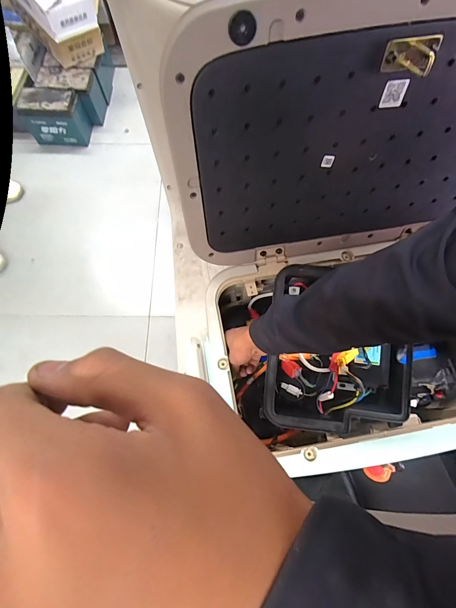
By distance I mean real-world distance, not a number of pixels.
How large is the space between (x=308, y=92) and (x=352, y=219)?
242mm

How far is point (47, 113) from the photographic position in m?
1.356

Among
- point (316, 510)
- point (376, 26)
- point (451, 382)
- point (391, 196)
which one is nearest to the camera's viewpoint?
point (316, 510)

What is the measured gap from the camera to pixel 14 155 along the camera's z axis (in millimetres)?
1451

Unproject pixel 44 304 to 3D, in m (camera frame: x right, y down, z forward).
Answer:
(-0.708, 0.001, 1.216)

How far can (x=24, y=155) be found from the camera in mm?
1477

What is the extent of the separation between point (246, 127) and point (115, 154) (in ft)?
4.343

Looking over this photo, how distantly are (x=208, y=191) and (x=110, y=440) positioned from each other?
436mm

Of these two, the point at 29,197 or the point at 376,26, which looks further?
the point at 29,197

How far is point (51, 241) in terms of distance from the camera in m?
1.338

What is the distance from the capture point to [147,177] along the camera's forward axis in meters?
1.507

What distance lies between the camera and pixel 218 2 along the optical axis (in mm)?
308

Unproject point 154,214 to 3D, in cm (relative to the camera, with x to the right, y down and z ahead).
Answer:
(-34.2, -41.2, 146.1)

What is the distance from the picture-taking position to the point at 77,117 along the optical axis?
143.2 centimetres

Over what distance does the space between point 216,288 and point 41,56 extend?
1667 millimetres

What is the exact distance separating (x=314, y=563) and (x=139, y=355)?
1051 mm

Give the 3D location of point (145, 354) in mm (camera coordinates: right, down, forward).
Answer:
(-286, 176, 1095)

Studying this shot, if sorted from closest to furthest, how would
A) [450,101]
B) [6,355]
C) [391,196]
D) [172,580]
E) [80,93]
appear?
1. [172,580]
2. [450,101]
3. [391,196]
4. [6,355]
5. [80,93]

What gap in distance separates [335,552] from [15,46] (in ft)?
6.619

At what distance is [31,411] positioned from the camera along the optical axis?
91 millimetres

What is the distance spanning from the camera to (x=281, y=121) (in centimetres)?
40.8

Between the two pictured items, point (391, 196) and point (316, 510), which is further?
point (391, 196)

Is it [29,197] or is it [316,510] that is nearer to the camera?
[316,510]
